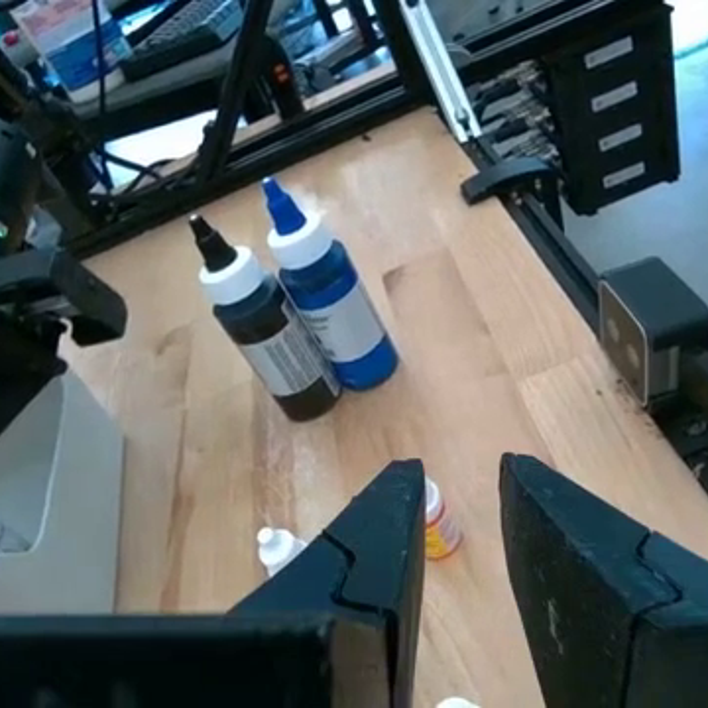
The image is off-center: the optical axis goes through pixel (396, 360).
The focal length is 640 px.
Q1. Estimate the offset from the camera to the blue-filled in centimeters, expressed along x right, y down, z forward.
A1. (-3.1, -2.7, 30.9)

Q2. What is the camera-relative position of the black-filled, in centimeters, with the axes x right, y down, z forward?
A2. (-6.1, -1.1, 30.1)

